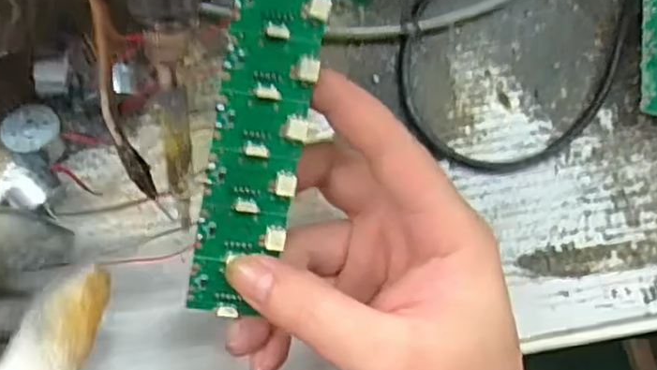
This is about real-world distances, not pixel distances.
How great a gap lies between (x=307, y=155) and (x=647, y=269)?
0.173 m

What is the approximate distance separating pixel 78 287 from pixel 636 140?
261 millimetres

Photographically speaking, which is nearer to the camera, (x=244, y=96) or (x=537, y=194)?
(x=244, y=96)

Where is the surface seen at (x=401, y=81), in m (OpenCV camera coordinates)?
(0.032, -0.047, 0.311)

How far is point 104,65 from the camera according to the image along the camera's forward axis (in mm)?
183

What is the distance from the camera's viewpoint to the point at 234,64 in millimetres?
219

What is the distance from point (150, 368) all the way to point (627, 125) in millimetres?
243

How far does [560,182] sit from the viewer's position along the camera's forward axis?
1.062 ft

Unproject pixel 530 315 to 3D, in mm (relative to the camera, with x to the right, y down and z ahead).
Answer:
(87, 57, 312)

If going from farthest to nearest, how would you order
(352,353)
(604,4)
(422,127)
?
(604,4) → (422,127) → (352,353)

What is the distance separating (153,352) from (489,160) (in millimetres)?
170

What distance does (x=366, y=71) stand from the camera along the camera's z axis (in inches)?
12.22

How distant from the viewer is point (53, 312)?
0.664 ft

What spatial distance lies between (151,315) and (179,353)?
2.0 centimetres

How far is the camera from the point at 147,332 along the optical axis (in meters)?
0.272

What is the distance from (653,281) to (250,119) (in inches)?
8.20

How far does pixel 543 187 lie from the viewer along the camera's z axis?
0.321 m

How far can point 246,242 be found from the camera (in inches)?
9.26

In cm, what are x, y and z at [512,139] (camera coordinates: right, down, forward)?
(8.3, -2.1, 32.2)

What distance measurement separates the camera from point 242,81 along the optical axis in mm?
221

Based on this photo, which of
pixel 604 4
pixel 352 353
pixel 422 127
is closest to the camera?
pixel 352 353

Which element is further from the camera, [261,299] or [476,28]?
[476,28]
